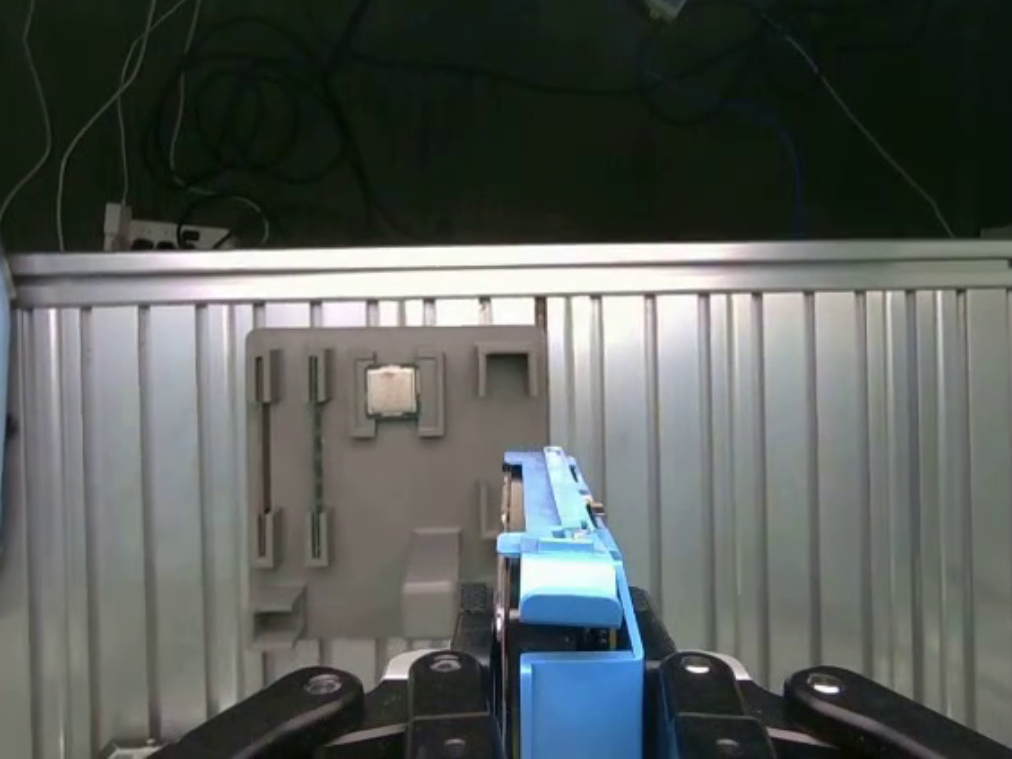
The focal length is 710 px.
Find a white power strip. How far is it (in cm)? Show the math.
Pixel: (126, 234)
Edge pixels: (104, 227), (221, 227)
Size in the image = 221 - 104 = 117 px
Actual size ≈ 20.3 cm
Distance = focal length · actual size / size in the image = 710 · 20.3 / 117 = 123.2 cm
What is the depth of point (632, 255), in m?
0.515
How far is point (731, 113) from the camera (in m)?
1.364
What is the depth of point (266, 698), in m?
0.099
